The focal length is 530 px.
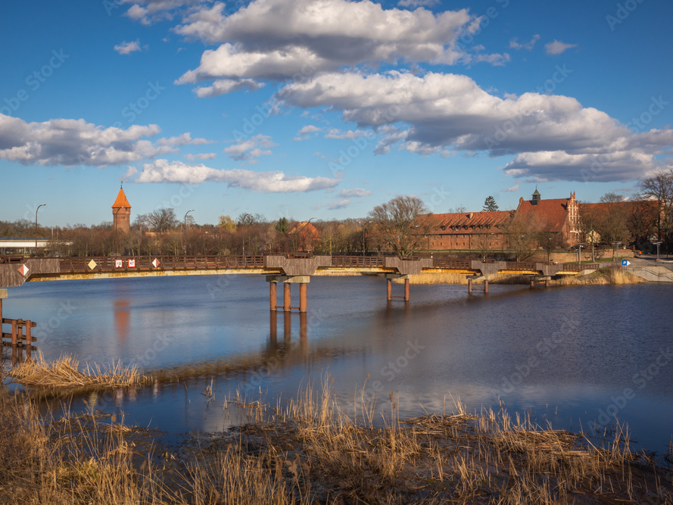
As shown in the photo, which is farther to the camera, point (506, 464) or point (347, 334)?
point (347, 334)

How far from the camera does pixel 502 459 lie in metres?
12.7

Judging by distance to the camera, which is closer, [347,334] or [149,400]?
[149,400]

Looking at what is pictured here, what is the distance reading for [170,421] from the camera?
648 inches

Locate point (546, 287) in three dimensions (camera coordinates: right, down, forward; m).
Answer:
(28.91, 4.83, 74.62)

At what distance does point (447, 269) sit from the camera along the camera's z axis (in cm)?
6381

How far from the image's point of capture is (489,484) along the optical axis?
11.4 m

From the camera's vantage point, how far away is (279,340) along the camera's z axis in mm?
34182

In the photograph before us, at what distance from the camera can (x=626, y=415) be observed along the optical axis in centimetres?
1799

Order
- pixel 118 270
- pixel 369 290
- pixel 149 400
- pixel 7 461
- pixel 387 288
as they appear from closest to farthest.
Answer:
pixel 7 461 → pixel 149 400 → pixel 118 270 → pixel 387 288 → pixel 369 290

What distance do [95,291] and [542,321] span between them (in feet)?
177

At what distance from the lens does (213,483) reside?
10.7 metres

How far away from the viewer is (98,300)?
55929 millimetres

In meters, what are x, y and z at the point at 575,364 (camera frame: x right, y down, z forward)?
(11.71, 5.50, 26.53)

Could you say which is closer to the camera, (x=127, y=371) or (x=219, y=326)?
(x=127, y=371)

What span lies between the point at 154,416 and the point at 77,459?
21.5ft

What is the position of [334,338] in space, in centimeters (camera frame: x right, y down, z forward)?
(-12, 566, 3526)

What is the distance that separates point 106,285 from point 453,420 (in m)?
71.7

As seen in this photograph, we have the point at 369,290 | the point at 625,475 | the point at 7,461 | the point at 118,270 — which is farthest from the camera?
the point at 369,290

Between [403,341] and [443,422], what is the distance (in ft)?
60.9

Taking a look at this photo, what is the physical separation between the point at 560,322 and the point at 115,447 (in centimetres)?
3668

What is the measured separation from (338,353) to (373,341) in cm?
489

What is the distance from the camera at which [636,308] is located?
49.3 meters
